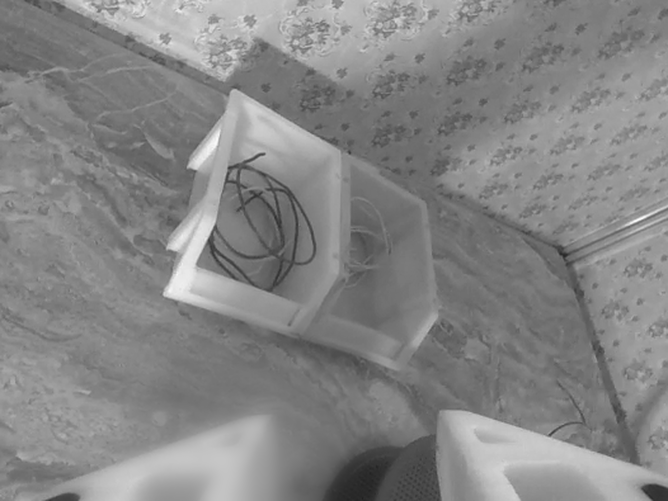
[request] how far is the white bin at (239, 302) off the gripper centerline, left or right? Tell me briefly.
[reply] Maybe 0.088 metres left.
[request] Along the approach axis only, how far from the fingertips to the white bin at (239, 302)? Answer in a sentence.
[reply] The white bin at (239, 302) is 0.264 metres ahead.
